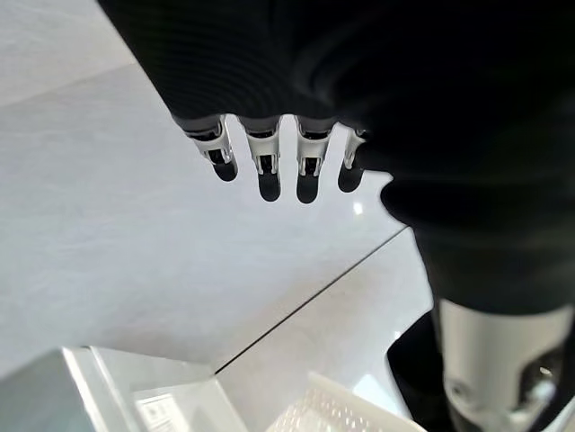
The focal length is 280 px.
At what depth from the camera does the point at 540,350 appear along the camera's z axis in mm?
75

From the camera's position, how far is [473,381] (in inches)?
3.55

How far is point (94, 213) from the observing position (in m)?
0.599

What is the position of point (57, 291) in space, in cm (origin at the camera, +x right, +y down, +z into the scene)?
(-47.2, 11.7, 56.5)

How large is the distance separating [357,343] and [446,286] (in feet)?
2.210

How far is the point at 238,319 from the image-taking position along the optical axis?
653mm

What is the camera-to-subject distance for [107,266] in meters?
0.599

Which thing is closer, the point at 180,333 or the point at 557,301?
the point at 557,301

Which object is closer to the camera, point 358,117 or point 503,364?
point 358,117

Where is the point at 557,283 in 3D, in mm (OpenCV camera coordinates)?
(57, 11, 60)

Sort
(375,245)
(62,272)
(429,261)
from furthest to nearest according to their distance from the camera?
(375,245)
(62,272)
(429,261)

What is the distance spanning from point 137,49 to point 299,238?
0.682 metres

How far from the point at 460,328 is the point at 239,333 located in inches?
24.54

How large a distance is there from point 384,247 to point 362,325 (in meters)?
0.225

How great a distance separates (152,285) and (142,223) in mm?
140

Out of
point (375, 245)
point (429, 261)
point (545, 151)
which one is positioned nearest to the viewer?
point (545, 151)

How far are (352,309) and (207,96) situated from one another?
70.3 centimetres

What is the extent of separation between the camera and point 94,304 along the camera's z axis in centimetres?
58.2

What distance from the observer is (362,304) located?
2.360 feet

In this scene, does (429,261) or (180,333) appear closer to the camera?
(429,261)

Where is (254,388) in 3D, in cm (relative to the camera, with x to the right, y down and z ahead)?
(-8.4, 33.6, 60.9)

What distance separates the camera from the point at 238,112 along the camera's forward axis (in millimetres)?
72

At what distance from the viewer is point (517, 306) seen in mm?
65
